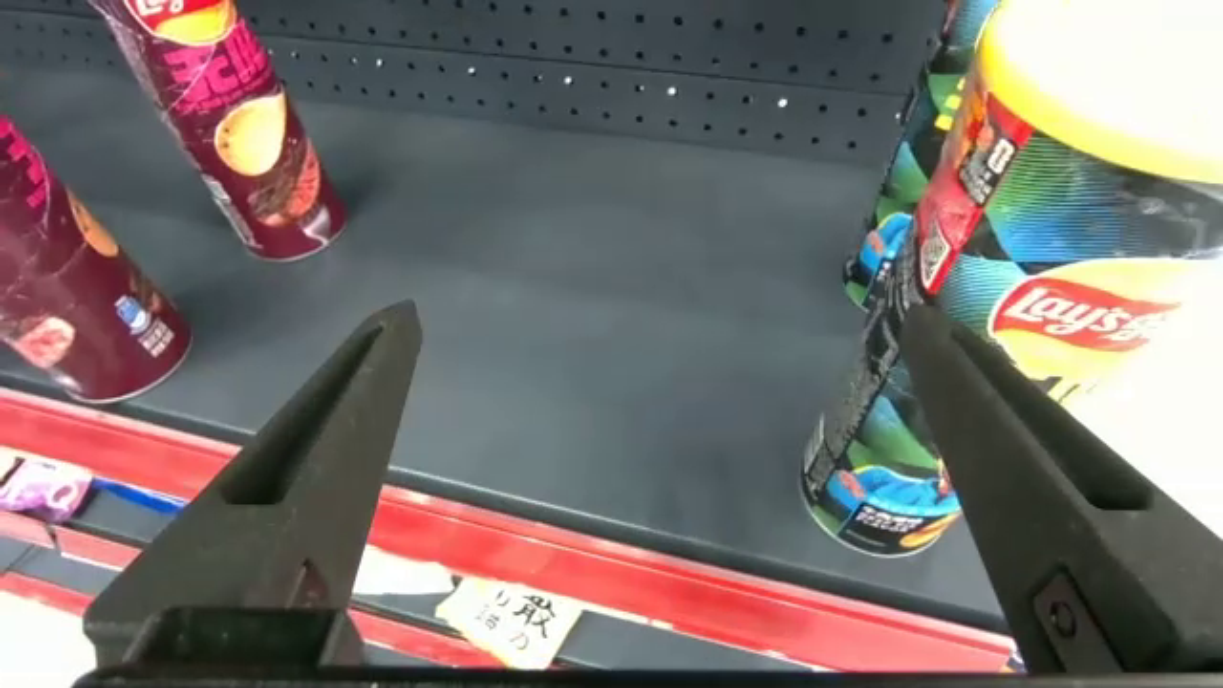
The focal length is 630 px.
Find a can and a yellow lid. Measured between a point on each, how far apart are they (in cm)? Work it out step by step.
Can: at (197, 56), depth: about 28.3 cm
Yellow lid: at (1097, 67), depth: about 11.0 cm
Difference across the image: about 28.3 cm
Depth difference = 28.3 - 11.0 = 17.3 cm
Total distance = sqrt(difference across the image^2 + depth difference^2) = sqrt(28.3^2 + 17.3^2) = 33.2 cm
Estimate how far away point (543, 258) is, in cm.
37.6
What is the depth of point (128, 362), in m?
0.309
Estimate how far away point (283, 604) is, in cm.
7.0
